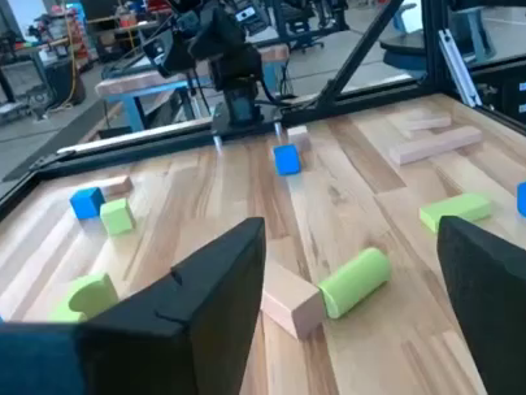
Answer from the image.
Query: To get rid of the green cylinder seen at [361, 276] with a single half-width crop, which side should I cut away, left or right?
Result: right
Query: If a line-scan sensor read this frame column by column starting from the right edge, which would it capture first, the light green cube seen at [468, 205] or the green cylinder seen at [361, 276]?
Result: the light green cube
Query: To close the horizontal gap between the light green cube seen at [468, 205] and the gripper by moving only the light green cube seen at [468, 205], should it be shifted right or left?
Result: left
